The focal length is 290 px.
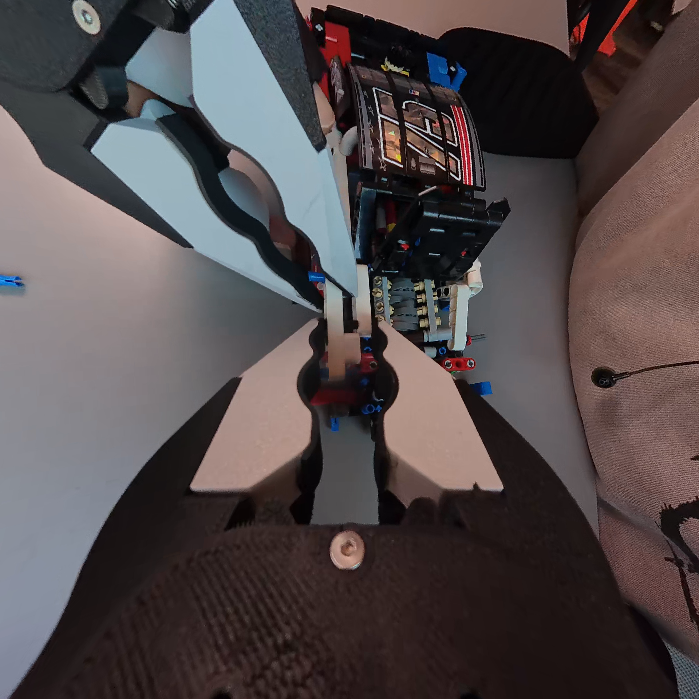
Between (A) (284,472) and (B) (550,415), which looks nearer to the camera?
(A) (284,472)

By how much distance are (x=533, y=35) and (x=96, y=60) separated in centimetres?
46.8

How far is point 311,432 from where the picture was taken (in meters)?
0.076

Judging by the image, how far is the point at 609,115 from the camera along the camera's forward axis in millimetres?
260

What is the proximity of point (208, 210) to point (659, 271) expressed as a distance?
26.6cm

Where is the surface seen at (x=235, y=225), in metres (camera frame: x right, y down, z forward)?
(-0.045, -0.049, 0.116)

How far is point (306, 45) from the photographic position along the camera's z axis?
0.087 meters

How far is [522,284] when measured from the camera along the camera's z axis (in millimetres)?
247

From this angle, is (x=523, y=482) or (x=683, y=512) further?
(x=683, y=512)

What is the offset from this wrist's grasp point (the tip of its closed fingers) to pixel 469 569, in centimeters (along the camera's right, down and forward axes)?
(2.0, 5.0, -10.5)

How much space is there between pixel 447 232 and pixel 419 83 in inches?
4.19

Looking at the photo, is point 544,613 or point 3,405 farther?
point 3,405

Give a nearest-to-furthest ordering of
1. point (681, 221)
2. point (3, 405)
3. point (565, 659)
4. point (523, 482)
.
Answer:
point (565, 659) < point (523, 482) < point (3, 405) < point (681, 221)

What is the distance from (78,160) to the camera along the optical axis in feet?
0.324

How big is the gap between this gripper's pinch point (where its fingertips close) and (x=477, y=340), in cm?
11.7

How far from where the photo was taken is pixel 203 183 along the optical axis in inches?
4.11

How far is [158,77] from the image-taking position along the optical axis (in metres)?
0.100

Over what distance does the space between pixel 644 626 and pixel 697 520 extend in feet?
0.292

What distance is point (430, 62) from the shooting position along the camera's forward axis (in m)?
0.201

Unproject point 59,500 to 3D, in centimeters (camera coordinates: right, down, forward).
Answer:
(-13.5, 7.0, 13.6)

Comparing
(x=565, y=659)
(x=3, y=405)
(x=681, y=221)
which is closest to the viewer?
(x=565, y=659)

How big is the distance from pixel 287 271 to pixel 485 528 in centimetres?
11.8

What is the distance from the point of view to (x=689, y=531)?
0.163 m

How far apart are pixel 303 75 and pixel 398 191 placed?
0.071 m

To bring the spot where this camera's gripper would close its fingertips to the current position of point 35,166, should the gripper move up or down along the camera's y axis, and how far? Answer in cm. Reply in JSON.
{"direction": "up", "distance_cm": 8.8}

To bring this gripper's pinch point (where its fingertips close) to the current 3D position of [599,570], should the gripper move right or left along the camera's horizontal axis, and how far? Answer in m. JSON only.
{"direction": "right", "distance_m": 0.044}

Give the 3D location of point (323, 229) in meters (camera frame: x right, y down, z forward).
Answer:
(-0.010, -0.047, 0.115)
